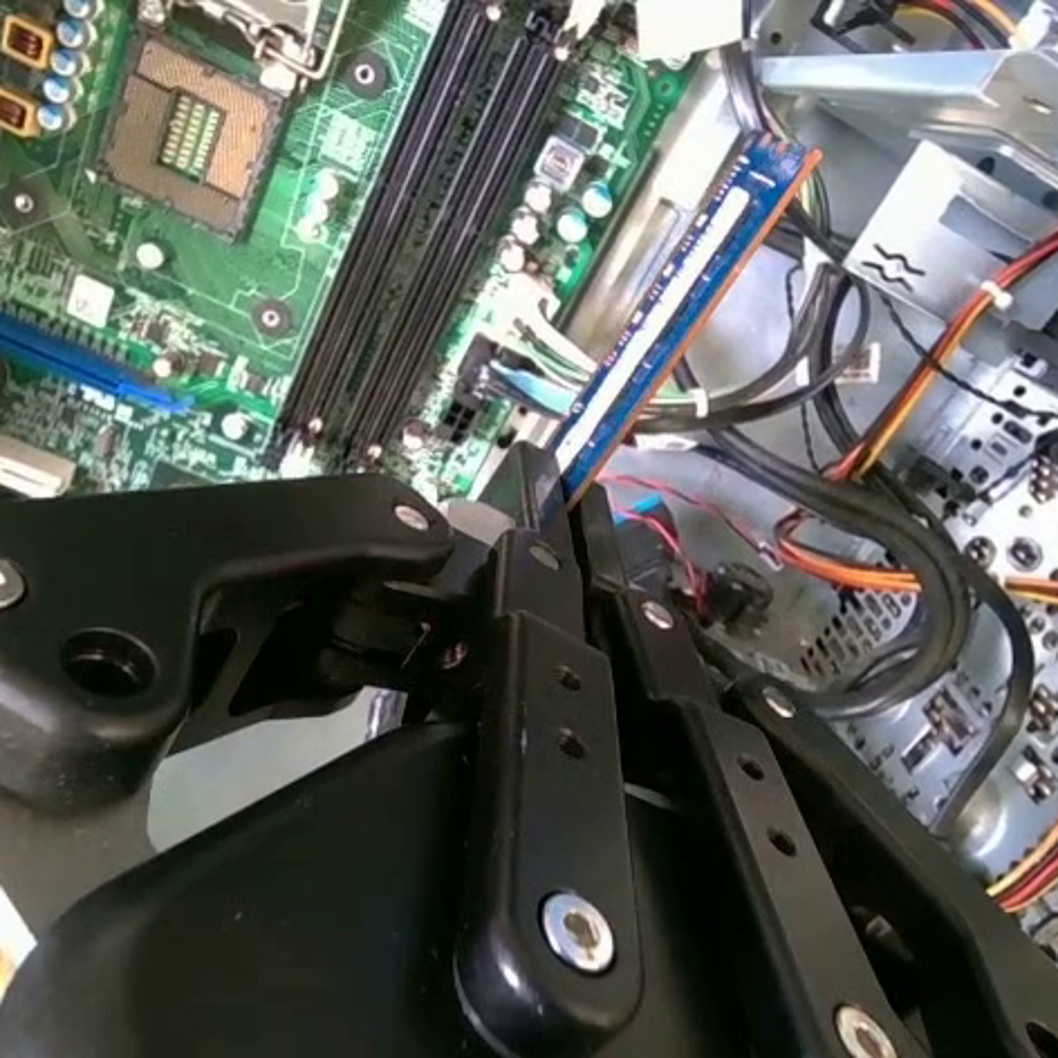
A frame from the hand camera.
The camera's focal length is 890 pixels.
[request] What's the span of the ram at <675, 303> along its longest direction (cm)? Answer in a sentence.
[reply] Measured end to end, the ram at <675, 303> is approximately 6.3 centimetres.
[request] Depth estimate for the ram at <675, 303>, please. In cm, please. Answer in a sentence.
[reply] Relative to the camera, the ram at <675, 303> sits at a depth of 14.3 centimetres.
